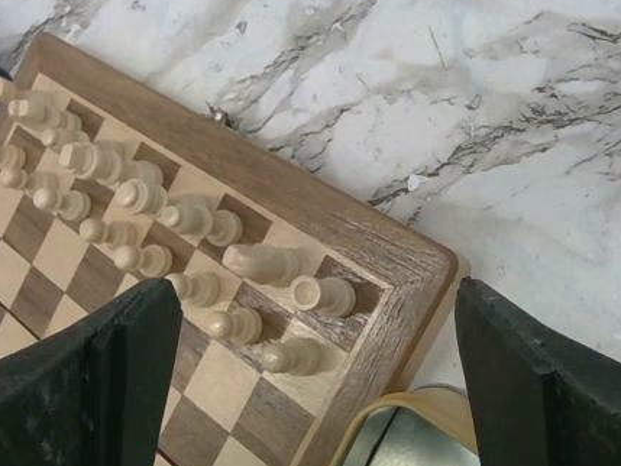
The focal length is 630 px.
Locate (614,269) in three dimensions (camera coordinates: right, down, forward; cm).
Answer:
(11.9, 1.4, 24.0)

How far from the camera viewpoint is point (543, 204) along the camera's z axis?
10.03 inches

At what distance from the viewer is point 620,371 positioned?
0.089 meters

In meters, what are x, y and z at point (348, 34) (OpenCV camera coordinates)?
(0.019, -0.098, 0.307)

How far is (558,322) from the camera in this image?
24.7cm

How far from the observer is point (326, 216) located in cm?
27.1

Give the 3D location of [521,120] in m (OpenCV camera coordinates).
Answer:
(0.090, -0.048, 0.263)

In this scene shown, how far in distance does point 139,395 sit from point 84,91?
268 mm

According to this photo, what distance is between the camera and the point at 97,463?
10.2 cm

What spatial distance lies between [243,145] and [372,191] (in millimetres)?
64

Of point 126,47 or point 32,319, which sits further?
point 126,47

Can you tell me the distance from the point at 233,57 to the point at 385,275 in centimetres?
15.6

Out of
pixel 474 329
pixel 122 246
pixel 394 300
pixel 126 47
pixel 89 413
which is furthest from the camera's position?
pixel 126 47

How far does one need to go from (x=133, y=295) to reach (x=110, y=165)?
0.169 meters

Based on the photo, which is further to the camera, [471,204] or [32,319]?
[32,319]

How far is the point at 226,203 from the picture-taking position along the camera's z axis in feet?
0.969

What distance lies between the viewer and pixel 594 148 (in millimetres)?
248

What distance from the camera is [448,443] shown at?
0.837 ft

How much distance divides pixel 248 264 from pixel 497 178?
111 mm

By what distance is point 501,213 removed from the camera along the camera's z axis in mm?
262

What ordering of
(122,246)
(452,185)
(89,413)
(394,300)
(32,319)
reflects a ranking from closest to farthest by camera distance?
(89,413), (394,300), (452,185), (122,246), (32,319)

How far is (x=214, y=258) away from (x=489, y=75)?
149 millimetres

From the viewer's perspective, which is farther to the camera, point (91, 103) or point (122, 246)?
point (91, 103)
